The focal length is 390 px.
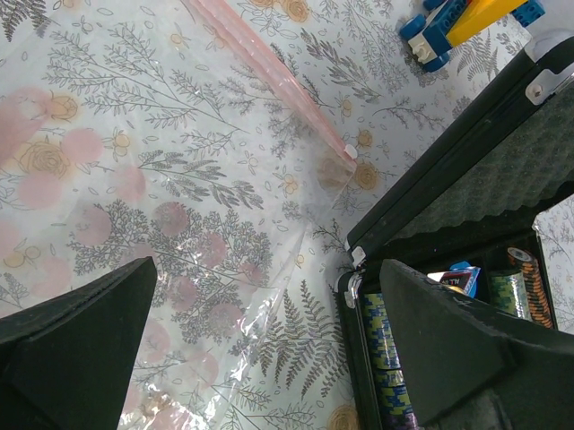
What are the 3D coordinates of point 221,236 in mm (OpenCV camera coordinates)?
(-53, 17, 309)

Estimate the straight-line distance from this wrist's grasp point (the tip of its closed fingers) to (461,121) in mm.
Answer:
150

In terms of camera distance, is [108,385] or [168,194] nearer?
[108,385]

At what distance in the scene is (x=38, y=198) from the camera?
0.810 ft

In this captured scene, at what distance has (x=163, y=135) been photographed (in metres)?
0.294

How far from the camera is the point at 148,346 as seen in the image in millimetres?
272

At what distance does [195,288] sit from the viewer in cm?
29.4

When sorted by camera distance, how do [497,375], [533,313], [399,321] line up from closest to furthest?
[497,375] → [399,321] → [533,313]

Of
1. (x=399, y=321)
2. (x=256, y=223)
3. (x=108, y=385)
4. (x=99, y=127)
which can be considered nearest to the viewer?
(x=108, y=385)

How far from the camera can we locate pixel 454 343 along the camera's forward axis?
0.297ft

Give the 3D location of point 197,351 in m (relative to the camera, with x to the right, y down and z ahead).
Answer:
(-0.068, 0.104, 0.290)

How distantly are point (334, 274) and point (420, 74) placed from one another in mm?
262

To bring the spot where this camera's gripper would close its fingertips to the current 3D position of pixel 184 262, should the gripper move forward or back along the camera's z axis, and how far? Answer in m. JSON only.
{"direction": "forward", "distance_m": 0.143}

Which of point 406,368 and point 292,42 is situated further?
point 292,42

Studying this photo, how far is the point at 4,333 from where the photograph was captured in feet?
0.235

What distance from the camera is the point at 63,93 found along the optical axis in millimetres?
262

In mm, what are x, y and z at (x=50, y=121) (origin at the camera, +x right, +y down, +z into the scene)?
(-162, -64, 256)

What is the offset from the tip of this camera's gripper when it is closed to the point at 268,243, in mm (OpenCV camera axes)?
(-8, 4, 181)

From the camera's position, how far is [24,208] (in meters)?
0.242

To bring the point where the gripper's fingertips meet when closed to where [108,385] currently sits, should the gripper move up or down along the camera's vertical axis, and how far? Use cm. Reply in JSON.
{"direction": "down", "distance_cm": 2.8}

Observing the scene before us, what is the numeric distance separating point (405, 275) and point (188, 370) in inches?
8.54

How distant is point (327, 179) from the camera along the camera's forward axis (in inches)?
14.54

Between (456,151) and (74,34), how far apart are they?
0.889 feet

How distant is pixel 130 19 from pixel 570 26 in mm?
633

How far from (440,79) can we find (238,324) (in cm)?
37.6

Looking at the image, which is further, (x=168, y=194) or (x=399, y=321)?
(x=168, y=194)

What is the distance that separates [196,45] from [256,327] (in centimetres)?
23.9
